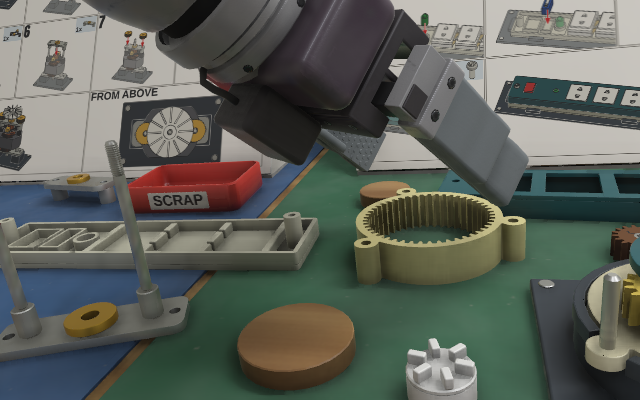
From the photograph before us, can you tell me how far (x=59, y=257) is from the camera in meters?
0.356

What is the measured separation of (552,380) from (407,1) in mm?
379

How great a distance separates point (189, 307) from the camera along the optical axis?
289 mm

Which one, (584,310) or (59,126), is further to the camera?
(59,126)

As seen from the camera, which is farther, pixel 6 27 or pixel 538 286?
pixel 6 27

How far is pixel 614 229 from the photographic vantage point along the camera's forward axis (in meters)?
0.321

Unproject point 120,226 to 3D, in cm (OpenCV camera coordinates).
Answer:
(-14.5, 1.9, 39.2)

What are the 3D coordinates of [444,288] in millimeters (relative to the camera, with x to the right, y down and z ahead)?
(65, 46, 280)

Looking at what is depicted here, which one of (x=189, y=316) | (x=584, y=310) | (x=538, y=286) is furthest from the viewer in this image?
(x=189, y=316)

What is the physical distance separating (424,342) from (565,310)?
0.064 m

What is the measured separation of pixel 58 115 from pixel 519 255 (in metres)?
0.497

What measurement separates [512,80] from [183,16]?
1.084ft

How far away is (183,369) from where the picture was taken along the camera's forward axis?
0.240 meters

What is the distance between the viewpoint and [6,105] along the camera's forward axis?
603 mm

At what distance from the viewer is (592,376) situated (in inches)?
7.73

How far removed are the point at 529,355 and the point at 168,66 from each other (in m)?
0.453

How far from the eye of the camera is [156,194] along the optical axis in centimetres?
43.3

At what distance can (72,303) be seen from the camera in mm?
312

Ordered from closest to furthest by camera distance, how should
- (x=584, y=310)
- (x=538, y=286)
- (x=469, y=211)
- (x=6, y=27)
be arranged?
(x=584, y=310), (x=538, y=286), (x=469, y=211), (x=6, y=27)

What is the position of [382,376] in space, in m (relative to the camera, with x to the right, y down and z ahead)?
(0.025, 0.072, 0.220)

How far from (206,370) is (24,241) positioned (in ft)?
0.764

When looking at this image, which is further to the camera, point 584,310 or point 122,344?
point 122,344

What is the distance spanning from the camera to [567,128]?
0.430 meters
